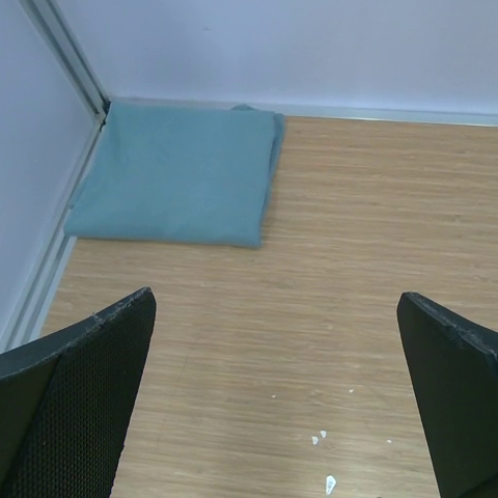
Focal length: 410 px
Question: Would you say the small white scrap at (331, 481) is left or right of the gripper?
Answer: Pretty sure it's right.

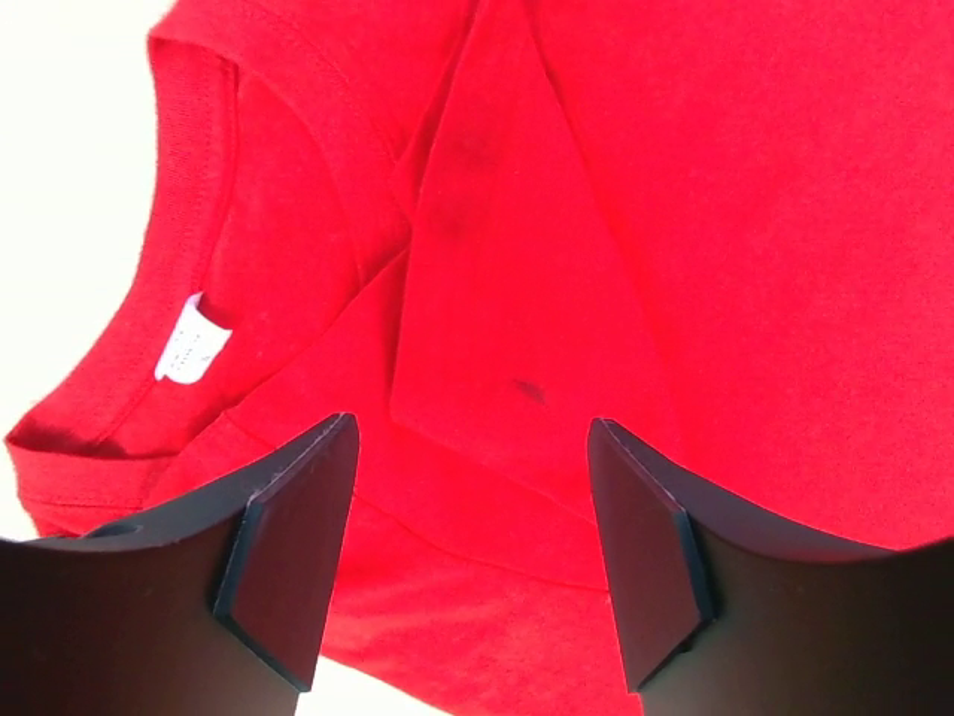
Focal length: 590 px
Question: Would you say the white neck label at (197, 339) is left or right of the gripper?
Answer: Pretty sure it's left.

